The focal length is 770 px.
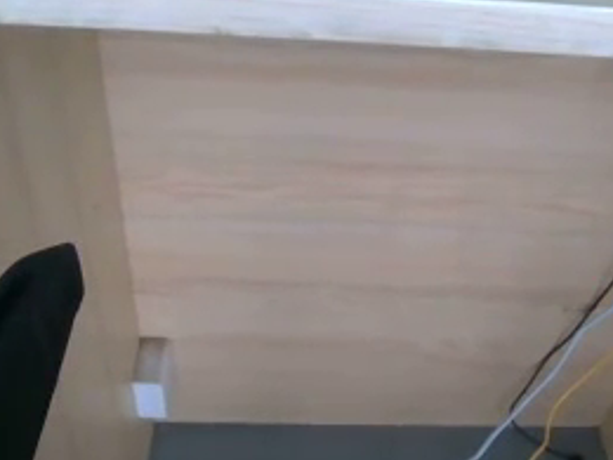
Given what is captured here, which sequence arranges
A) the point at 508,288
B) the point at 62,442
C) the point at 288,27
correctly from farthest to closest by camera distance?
the point at 508,288, the point at 62,442, the point at 288,27

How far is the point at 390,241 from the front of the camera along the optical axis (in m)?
0.991

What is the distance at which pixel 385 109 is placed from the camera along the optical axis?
0.864 metres

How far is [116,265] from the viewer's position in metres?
0.918

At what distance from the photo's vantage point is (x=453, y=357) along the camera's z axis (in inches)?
45.04

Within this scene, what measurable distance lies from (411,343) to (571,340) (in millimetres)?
231

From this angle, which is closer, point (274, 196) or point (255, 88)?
point (255, 88)

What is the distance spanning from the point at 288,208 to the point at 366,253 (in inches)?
4.84

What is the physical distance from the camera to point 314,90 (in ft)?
2.775

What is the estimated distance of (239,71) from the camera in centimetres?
83.1

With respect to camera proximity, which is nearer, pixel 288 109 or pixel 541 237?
pixel 288 109

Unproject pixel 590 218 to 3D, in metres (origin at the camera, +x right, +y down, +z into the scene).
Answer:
(0.354, -0.013, 0.972)

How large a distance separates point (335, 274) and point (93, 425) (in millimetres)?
364

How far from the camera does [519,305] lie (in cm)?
107.2

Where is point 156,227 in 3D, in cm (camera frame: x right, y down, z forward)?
(-17.7, 0.0, 96.5)

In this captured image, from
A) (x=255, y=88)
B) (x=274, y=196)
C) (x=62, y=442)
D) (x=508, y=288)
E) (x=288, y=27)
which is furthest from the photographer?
(x=508, y=288)

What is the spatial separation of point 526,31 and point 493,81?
61.4cm

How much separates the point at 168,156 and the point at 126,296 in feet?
0.629

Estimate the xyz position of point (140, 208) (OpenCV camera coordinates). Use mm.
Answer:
(-192, -22, 944)

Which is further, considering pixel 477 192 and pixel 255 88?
pixel 477 192

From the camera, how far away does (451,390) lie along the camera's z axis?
3.931ft

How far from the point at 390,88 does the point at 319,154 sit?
110 mm

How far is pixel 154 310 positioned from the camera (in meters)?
1.058
